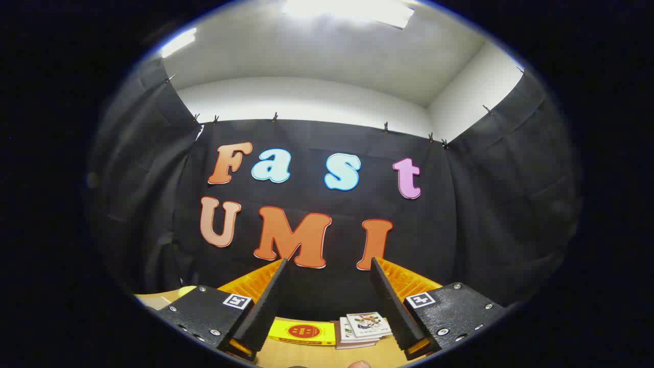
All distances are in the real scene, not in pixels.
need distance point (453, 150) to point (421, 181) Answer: around 47.5 cm
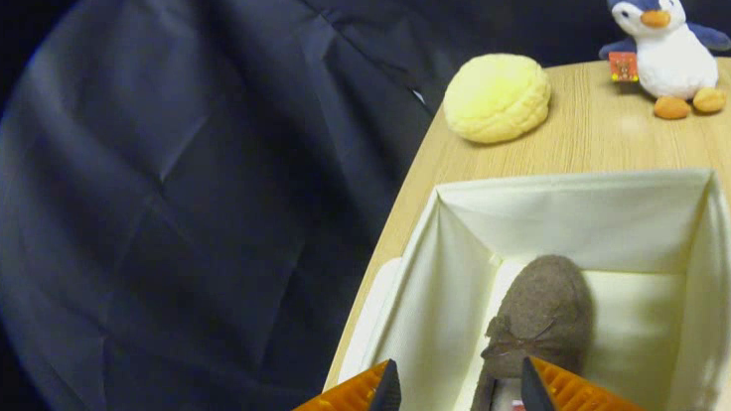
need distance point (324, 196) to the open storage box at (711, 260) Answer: around 78.7 cm
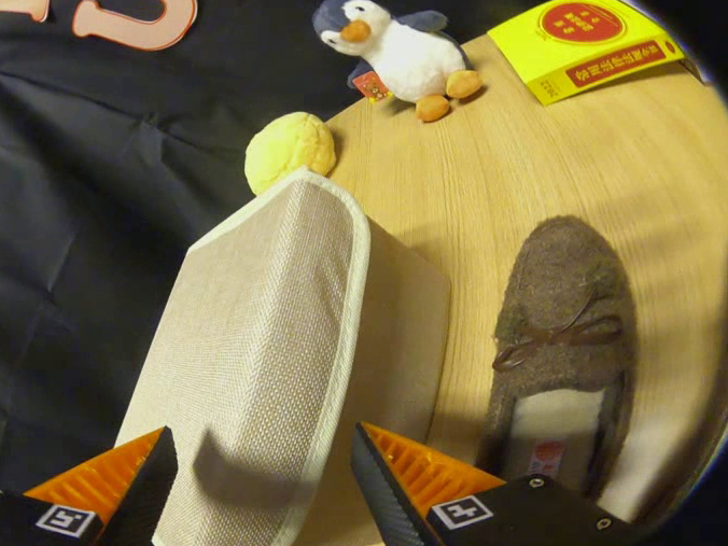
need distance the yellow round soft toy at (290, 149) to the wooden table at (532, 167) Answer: around 32.7 cm
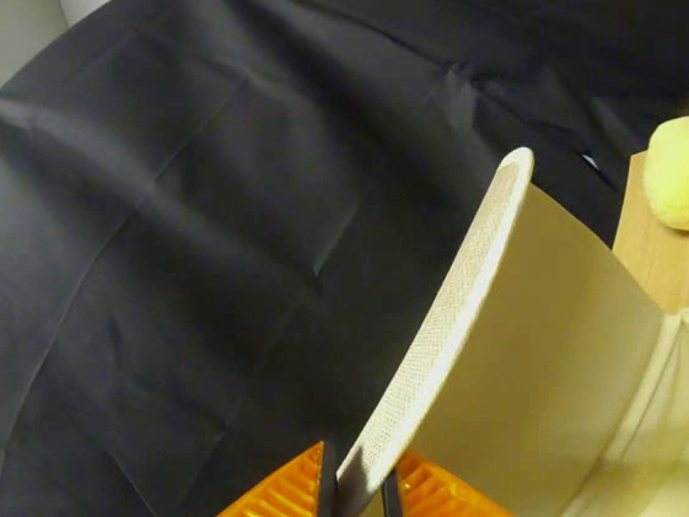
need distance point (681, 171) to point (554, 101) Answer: around 48.7 cm
